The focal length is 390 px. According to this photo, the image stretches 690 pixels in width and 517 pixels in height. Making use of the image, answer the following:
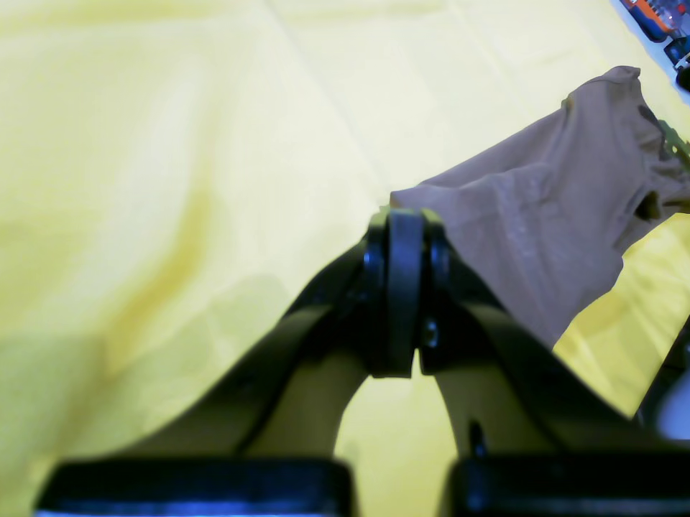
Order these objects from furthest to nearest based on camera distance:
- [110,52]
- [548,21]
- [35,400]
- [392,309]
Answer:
1. [548,21]
2. [110,52]
3. [35,400]
4. [392,309]

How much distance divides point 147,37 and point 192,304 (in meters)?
0.159

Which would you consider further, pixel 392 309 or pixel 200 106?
pixel 200 106

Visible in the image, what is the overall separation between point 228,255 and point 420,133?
0.558 feet

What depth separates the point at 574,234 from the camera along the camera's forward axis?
1.016 ft

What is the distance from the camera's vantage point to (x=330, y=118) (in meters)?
0.263

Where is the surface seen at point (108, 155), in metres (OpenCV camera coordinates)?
(-0.113, -0.050, 0.205)

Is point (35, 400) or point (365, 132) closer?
point (35, 400)

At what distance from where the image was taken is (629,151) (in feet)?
1.259

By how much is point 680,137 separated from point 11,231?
69.1 centimetres

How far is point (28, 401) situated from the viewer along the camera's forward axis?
0.161m

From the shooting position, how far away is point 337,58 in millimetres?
286

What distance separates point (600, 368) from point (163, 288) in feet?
0.974

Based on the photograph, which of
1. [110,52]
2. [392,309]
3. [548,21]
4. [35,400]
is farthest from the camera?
[548,21]

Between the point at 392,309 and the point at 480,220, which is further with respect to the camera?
the point at 480,220

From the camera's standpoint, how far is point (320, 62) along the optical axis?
0.915 ft

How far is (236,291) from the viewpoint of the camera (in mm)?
200

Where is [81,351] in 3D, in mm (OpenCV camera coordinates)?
(-105, 38, 172)

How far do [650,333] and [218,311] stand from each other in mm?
353

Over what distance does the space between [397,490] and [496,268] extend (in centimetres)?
15.2

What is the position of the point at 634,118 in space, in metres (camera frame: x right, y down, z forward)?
(0.341, -0.166, 0.419)

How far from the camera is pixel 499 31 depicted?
15.22 inches

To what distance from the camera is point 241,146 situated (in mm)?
232
